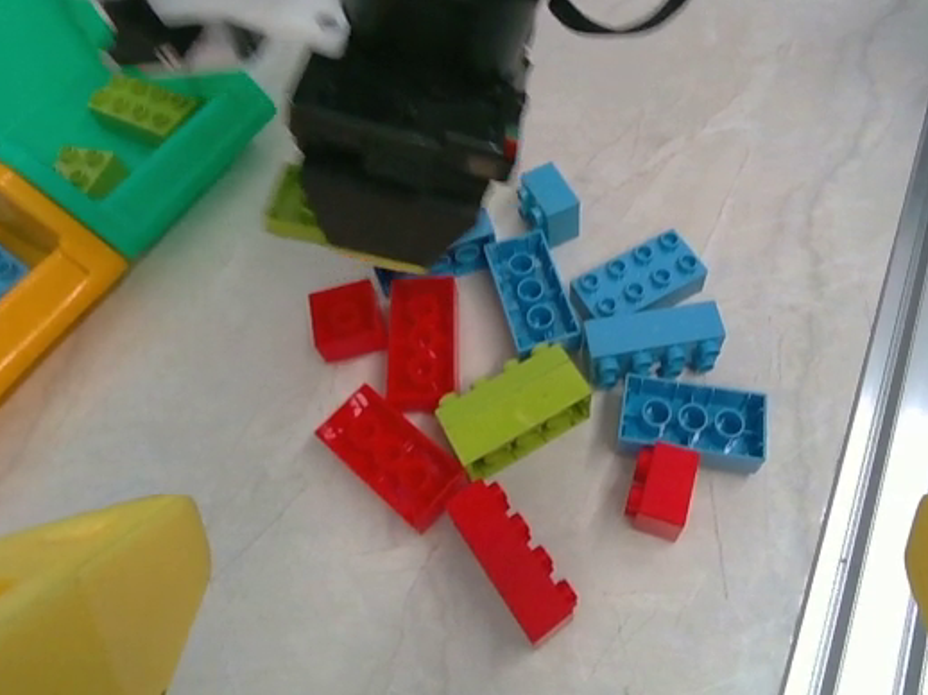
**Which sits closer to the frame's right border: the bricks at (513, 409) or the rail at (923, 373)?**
The rail

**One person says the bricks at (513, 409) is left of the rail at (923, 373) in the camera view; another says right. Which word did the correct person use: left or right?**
Left

